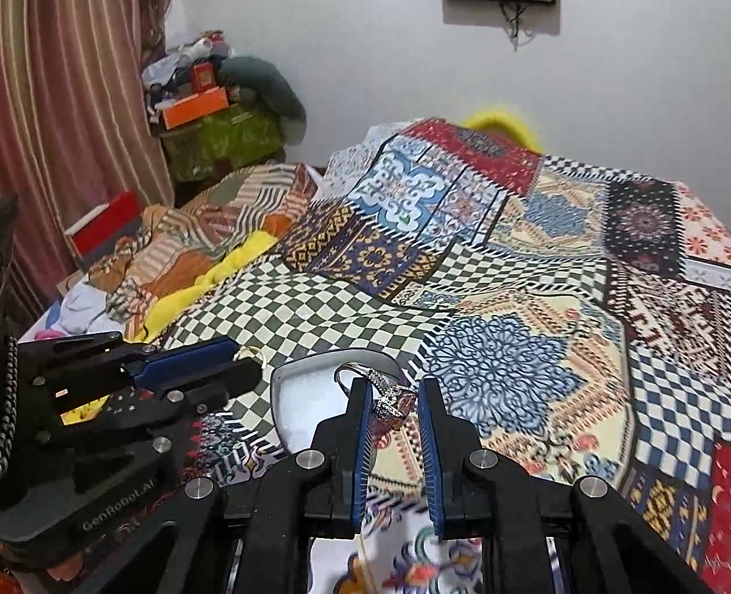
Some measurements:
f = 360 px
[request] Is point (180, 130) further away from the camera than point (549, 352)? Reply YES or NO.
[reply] YES
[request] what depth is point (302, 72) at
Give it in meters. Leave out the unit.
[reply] 1.401
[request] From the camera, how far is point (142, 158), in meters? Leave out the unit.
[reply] 1.432
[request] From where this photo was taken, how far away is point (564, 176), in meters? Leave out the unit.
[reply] 0.596
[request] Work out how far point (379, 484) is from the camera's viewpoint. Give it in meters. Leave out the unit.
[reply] 0.215
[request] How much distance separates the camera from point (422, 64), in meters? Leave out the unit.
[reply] 1.156
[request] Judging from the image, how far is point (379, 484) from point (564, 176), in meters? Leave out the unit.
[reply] 0.644
